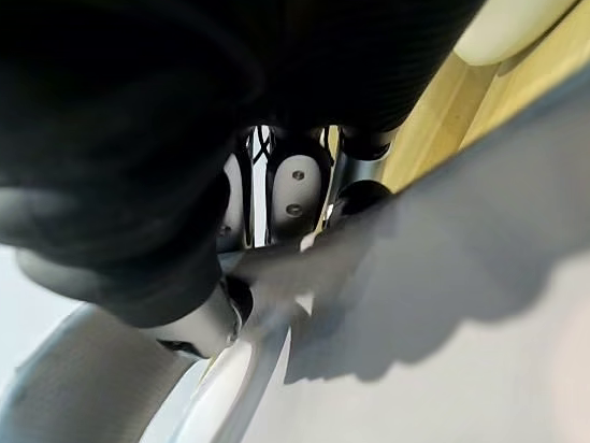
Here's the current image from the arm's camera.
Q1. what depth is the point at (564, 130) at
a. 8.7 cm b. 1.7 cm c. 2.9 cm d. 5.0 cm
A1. a. 8.7 cm

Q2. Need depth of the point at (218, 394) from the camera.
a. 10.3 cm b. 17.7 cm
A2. a. 10.3 cm

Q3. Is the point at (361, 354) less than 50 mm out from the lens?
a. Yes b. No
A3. b. No

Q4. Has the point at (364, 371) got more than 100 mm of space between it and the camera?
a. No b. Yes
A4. a. No

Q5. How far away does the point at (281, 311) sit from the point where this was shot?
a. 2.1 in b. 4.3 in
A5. b. 4.3 in

